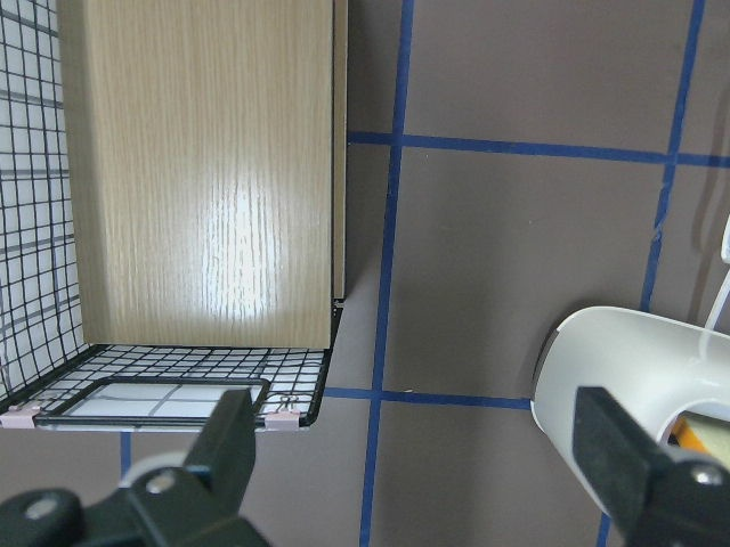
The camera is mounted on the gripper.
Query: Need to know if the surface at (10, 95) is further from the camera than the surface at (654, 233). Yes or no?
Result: no
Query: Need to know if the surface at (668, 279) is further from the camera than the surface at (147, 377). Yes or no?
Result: yes
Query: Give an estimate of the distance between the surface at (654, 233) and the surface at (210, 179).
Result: 388 mm
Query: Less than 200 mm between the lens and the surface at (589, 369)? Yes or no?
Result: no
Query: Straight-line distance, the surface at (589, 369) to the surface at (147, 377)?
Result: 334 mm
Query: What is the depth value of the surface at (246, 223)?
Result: 402 mm
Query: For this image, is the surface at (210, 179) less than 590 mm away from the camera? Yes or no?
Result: yes
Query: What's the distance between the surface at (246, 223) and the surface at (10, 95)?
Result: 199 mm
